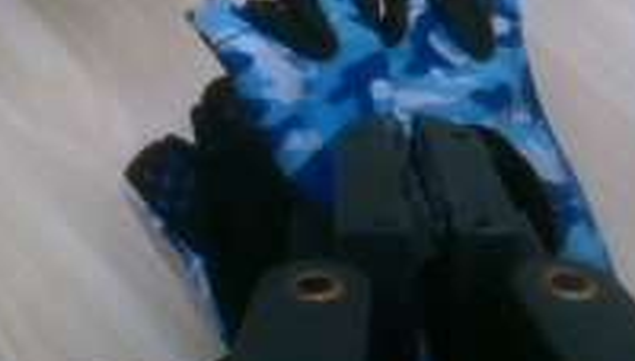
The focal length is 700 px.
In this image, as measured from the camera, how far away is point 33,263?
0.583 feet

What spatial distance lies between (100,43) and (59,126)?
30mm

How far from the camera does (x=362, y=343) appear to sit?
62 millimetres

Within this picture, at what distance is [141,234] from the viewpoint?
0.183 meters

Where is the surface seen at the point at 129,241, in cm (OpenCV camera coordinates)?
(-4.8, 1.5, 18.2)

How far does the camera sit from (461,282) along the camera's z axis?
0.076m

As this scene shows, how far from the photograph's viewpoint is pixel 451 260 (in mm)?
76

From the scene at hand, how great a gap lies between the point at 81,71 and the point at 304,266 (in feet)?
0.499

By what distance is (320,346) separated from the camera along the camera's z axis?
0.204 ft

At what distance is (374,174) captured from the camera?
8.7 cm

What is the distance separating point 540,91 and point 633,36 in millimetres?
44

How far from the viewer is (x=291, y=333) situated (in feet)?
0.209

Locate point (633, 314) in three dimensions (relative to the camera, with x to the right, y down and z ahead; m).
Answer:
(0.030, 0.013, 0.065)

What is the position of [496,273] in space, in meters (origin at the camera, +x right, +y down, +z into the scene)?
(0.019, 0.010, 0.076)

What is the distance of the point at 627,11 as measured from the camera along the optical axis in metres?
0.232
